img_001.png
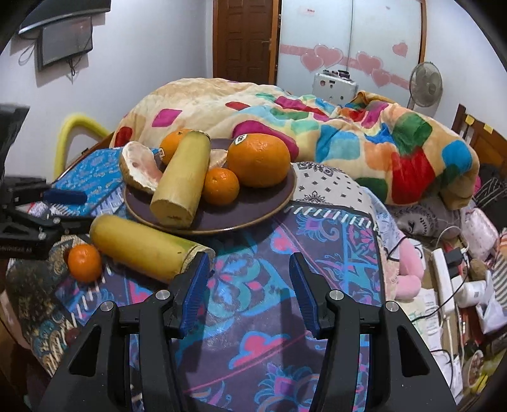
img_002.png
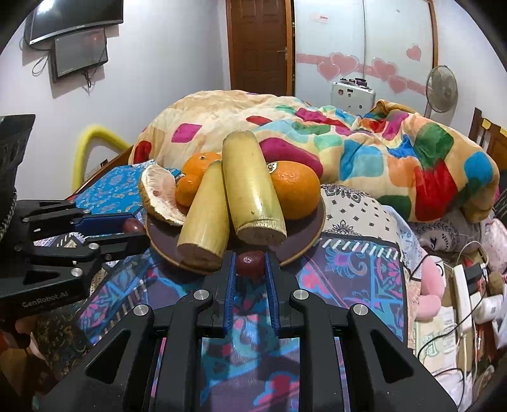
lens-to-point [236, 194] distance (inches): 5.5
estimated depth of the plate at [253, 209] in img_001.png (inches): 6.9
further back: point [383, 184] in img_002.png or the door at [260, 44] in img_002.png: door at [260, 44] in img_002.png
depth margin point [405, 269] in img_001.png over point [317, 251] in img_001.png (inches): 5.7
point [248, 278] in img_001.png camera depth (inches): 5.5
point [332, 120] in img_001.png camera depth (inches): 19.3
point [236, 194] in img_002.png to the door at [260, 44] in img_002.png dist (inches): 105.0
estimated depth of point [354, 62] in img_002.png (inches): 47.5
